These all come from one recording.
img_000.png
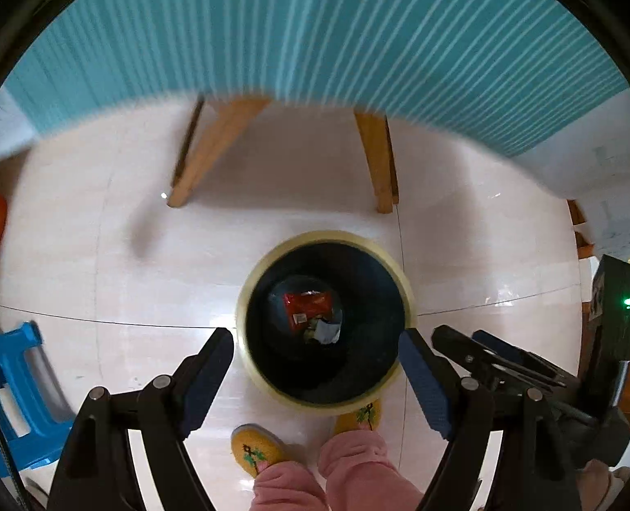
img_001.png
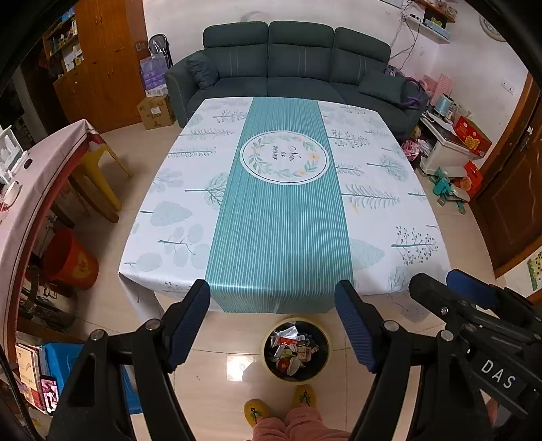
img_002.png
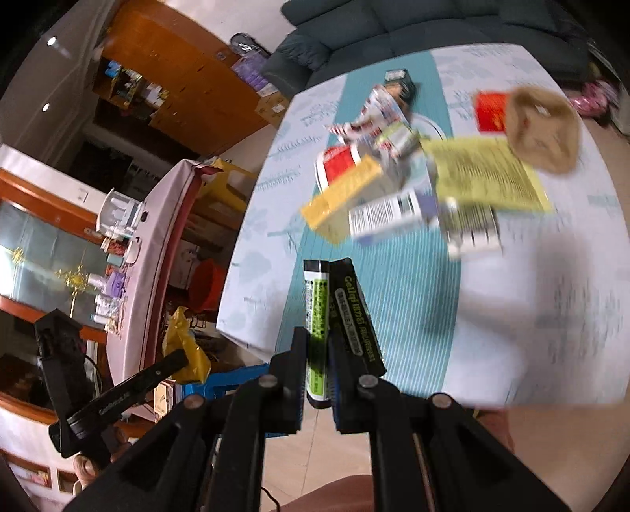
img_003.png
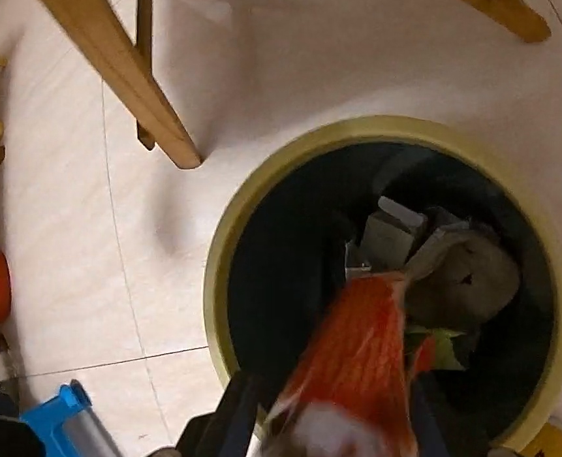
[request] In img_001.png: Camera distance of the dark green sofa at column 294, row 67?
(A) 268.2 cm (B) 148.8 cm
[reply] (B) 148.8 cm
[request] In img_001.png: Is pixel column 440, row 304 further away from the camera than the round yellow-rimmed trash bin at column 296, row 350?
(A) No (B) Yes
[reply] (A) No
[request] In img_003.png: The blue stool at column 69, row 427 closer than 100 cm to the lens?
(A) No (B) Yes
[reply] (B) Yes
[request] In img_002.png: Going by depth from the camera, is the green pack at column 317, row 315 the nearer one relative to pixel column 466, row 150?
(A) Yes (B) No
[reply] (A) Yes
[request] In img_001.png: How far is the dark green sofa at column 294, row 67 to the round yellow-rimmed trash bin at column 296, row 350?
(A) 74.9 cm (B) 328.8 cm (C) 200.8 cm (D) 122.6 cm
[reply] (C) 200.8 cm
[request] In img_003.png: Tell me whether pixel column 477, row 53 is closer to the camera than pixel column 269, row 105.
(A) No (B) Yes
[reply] (B) Yes
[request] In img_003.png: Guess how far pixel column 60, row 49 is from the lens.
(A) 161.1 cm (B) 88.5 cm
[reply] (B) 88.5 cm
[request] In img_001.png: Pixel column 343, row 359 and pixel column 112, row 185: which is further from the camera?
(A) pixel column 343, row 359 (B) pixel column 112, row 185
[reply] (B) pixel column 112, row 185
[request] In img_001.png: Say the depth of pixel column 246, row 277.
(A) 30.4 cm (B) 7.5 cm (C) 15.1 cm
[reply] (A) 30.4 cm
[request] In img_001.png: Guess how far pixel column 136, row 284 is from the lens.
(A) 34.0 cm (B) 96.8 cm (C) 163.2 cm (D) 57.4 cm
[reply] (A) 34.0 cm
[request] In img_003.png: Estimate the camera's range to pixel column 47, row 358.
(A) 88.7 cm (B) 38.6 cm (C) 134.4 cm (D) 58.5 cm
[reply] (A) 88.7 cm
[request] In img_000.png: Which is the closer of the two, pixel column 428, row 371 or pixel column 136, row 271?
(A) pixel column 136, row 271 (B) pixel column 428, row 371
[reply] (B) pixel column 428, row 371
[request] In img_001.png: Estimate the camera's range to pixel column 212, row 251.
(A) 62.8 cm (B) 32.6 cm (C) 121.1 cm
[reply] (B) 32.6 cm
